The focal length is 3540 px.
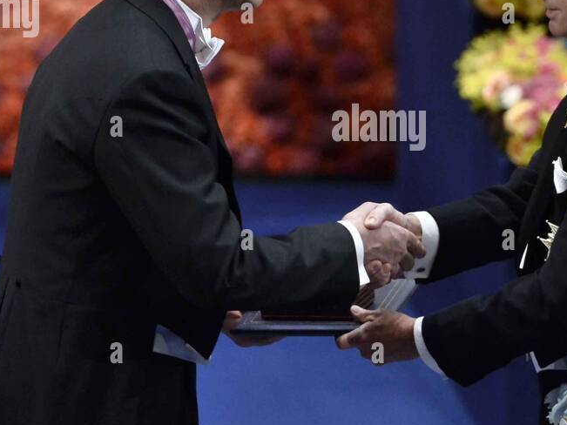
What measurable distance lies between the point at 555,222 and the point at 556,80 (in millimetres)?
4199

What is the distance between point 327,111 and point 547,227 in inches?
489

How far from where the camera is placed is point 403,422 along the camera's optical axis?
11480mm

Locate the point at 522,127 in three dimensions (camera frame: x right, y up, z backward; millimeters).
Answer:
(668, 238, -9897)

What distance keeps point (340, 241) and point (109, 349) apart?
0.57 metres

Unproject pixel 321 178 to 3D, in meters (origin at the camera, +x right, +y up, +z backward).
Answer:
(0.20, 0.18, -18.61)

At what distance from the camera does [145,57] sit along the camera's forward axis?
571cm

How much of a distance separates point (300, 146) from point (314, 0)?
77 centimetres

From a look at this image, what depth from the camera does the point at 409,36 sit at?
1689cm

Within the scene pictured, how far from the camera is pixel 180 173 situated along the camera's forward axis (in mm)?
5655

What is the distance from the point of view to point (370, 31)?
1848 cm

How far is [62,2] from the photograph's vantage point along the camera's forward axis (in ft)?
60.0

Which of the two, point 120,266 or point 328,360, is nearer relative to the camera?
point 120,266

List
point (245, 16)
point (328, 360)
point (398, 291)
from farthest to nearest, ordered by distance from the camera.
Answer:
point (245, 16)
point (328, 360)
point (398, 291)

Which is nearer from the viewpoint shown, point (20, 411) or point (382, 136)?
point (20, 411)

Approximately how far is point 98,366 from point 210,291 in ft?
0.76

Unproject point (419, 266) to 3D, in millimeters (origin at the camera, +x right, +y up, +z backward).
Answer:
(269, -106, -7009)

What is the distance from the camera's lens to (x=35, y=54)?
18298 millimetres

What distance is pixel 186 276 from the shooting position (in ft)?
18.6

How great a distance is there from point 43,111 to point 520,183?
5.14 feet

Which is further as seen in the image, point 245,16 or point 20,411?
point 245,16

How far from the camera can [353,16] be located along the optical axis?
60.6 feet

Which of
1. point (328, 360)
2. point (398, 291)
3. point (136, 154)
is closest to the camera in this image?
point (136, 154)
